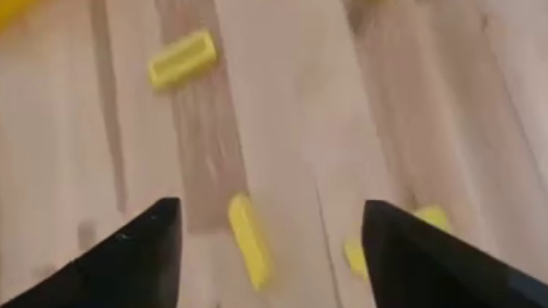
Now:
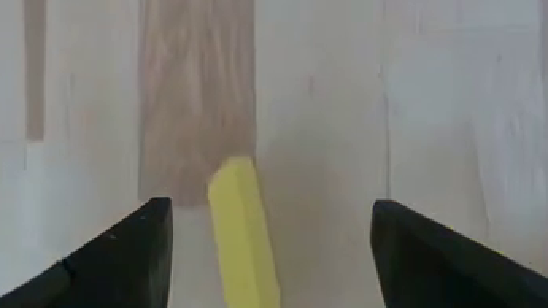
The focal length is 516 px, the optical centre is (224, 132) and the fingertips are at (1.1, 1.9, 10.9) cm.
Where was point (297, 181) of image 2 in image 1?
[273, 202]
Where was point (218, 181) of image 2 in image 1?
[232, 208]
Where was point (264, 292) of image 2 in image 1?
[266, 261]
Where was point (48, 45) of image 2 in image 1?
[124, 158]
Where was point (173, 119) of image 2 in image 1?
[203, 186]
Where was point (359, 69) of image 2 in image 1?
[295, 144]
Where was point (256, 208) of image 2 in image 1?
[254, 219]
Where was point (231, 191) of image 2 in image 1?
[240, 213]
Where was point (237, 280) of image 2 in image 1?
[251, 253]
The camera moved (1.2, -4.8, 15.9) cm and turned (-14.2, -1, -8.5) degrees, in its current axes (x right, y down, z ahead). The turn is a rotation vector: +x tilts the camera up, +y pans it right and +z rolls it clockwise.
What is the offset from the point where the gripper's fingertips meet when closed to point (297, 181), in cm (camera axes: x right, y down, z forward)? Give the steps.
Match in image 1: (273, 202)
Lens distortion: small
Without the rotation = (273, 202) rotated by (14.2, 1, 8.5) degrees = (281, 81)
Shift in y = 81 - 181 = -100 px
Pixels from centre = 81 - 132 = -51 px
Depth = (focal length * move down - pixels from centre * move ahead) / shift = (516 * (-4.8) - (-51) * 15.9) / (-100) = (-2476.8 - (-810.9)) / (-100) = -1665.9 / (-100) = 16.7 cm
Right of the camera = (x - centre x) * depth / focal length = (297 - 224) * 16.7 / 516 = 2.4 cm
Down from the camera = (y - centre y) * depth / focal length = (181 - 132) * 16.7 / 516 = 1.6 cm
From the fingertips = (right, down, depth) - fingertips = (2.4, 1.6, 16.7) - (1.1, 1.9, 10.9) = (1.3, -0.3, 5.8) cm
Is that point where the fingertips would close? no
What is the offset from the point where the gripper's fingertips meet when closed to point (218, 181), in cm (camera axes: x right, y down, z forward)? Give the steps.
Match in image 1: (232, 208)
Lens distortion: small
Without the rotation = (232, 208) rotated by (14.2, 1, 8.5) degrees = (239, 81)
Shift in y = 81 - 181 = -100 px
Pixels from centre = 81 - 132 = -51 px
Depth = (focal length * move down - pixels from centre * move ahead) / shift = (516 * (-4.8) - (-51) * 15.9) / (-100) = (-2476.8 - (-810.9)) / (-100) = -1665.9 / (-100) = 16.7 cm
Right of the camera = (x - centre x) * depth / focal length = (218 - 224) * 16.7 / 516 = -0.2 cm
Down from the camera = (y - centre y) * depth / focal length = (181 - 132) * 16.7 / 516 = 1.6 cm
From the fingertips = (right, down, depth) - fingertips = (-0.2, 1.6, 16.7) - (1.1, 1.9, 10.9) = (-1.3, -0.3, 5.8) cm
Is that point where the fingertips would close? no
